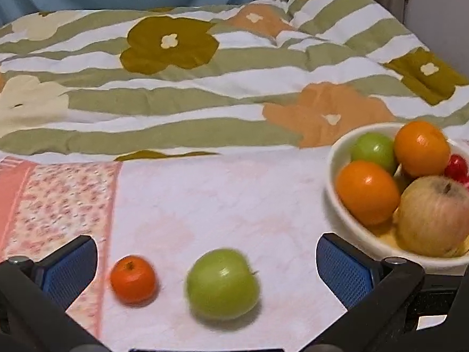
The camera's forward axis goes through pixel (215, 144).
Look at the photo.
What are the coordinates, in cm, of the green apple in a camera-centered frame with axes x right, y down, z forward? (1.1, 9.3, 27.0)
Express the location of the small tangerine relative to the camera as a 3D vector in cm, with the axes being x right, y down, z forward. (-5.7, 10.0, 29.6)
